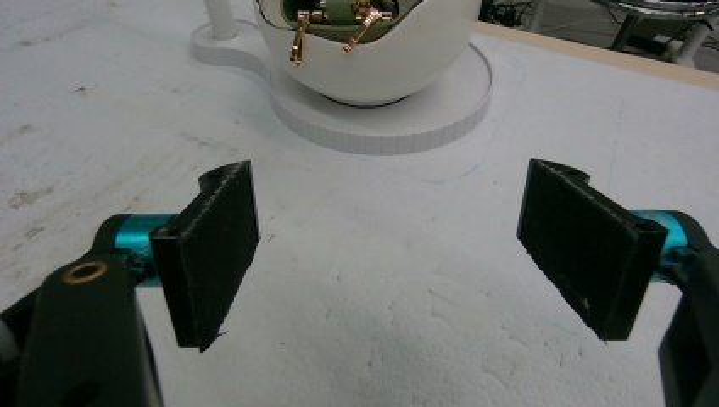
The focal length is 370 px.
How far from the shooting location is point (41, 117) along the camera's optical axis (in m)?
0.262

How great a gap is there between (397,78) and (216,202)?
0.145 m

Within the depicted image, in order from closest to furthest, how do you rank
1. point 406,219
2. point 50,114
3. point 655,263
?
point 655,263
point 406,219
point 50,114

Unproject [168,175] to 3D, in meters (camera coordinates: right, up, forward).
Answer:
(-0.114, 0.017, 0.221)

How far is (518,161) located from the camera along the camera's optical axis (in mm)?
225

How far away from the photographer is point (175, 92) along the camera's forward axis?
0.281 metres

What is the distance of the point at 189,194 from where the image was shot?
210 millimetres

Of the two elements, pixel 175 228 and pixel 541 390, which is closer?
pixel 175 228

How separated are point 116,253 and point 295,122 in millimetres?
177

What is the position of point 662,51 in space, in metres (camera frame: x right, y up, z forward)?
(1.271, 0.634, 1.534)

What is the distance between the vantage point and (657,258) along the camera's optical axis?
0.072 m

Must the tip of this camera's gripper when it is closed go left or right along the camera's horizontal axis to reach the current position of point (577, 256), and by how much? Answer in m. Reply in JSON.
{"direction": "right", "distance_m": 0.043}

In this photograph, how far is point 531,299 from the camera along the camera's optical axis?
165 millimetres

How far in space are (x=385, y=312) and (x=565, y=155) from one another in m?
0.156

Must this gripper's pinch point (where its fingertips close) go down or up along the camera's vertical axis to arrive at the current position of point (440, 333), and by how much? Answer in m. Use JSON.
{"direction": "down", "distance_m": 0.049}

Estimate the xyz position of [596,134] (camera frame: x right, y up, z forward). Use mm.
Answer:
(157, 45, 242)

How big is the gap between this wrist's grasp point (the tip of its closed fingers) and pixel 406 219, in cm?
8.6

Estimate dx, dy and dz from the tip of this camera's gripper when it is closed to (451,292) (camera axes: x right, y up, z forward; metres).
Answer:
(0.034, -0.034, 0.056)

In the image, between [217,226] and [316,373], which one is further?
[316,373]

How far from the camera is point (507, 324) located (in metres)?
0.158

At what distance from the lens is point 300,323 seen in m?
0.159

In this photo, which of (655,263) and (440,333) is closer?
(655,263)

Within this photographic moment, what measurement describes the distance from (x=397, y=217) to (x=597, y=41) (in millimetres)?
1934

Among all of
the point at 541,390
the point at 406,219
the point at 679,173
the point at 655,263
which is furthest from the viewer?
the point at 679,173

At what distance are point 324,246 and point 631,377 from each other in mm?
139

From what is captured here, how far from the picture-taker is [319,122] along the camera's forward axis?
0.761 ft

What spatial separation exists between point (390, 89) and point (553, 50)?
204 mm
